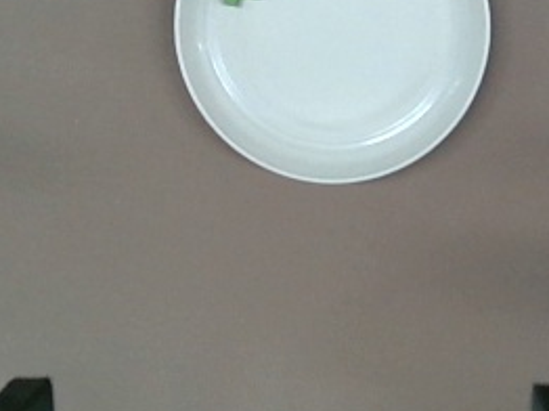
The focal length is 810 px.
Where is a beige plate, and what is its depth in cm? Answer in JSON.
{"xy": [350, 93], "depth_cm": 53.9}
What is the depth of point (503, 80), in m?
0.538
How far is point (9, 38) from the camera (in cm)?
54.4
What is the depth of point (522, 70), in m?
0.536
